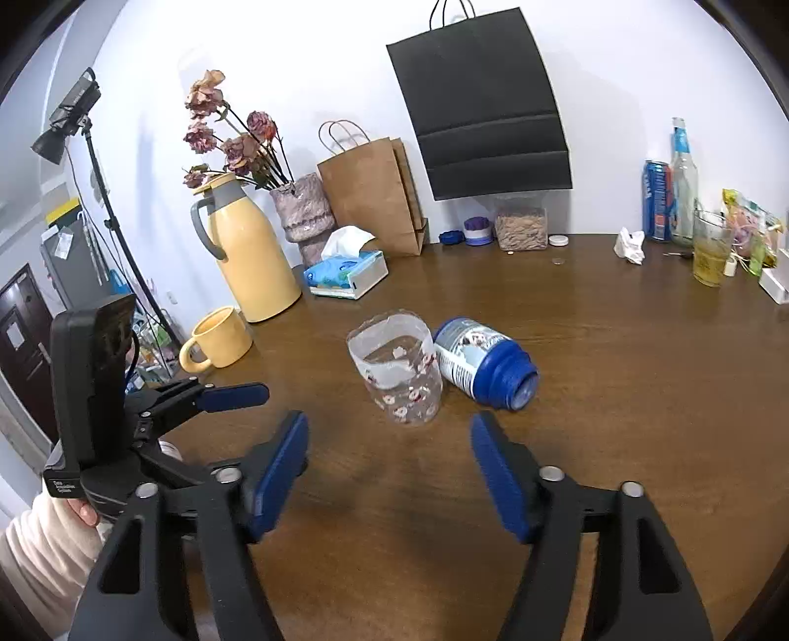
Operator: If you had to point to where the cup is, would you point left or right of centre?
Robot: left
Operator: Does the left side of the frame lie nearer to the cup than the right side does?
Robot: yes
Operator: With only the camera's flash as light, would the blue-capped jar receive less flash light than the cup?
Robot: no
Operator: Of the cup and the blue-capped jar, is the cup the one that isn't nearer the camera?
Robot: yes
